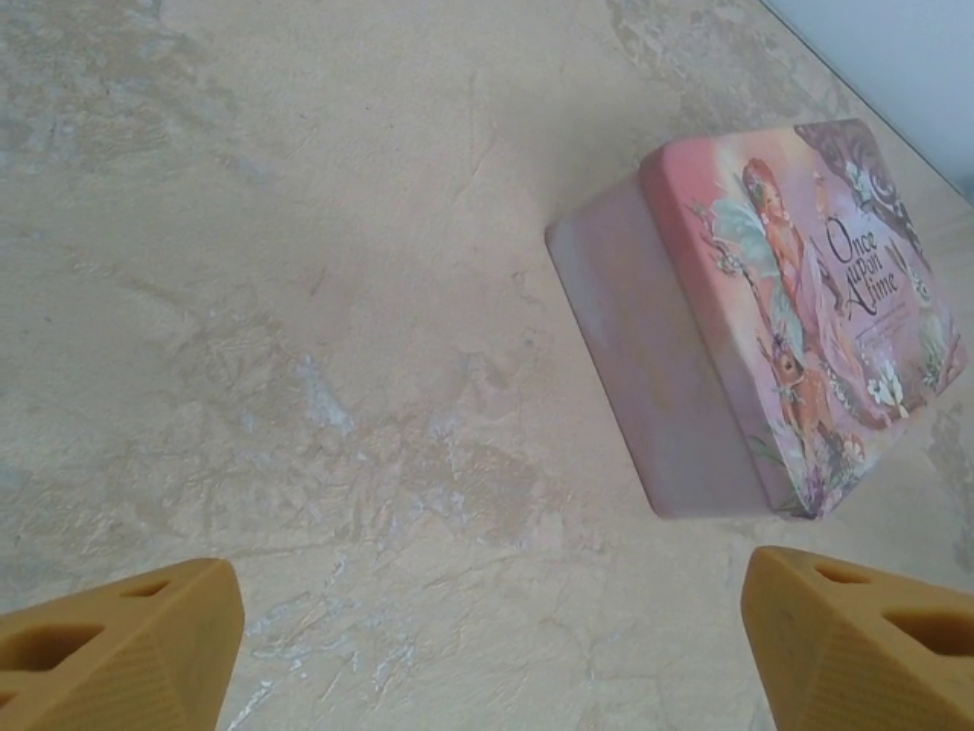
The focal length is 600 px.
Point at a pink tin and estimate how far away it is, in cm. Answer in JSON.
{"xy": [769, 331], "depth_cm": 26.4}
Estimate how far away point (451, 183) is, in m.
0.296
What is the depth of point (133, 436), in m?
0.196
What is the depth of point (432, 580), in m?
0.242
